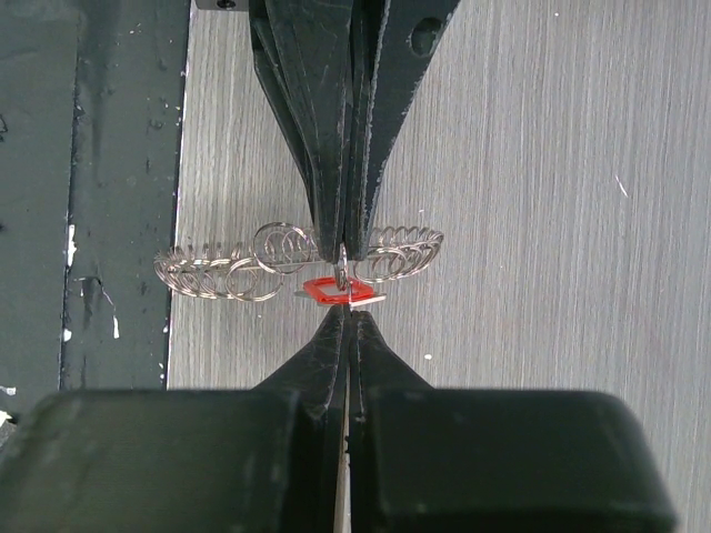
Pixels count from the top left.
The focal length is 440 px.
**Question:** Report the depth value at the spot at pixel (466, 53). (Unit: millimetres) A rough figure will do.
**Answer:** 338

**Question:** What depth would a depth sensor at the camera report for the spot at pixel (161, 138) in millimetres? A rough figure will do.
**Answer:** 276

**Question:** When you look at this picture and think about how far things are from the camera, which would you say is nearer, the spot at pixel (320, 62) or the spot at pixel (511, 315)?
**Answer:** spot at pixel (320, 62)

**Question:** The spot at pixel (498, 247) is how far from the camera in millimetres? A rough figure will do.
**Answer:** 355

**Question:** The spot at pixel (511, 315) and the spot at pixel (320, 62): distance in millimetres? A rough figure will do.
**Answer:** 305

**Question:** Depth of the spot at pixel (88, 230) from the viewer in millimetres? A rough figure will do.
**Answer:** 265

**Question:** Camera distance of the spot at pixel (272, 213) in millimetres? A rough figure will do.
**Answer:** 299

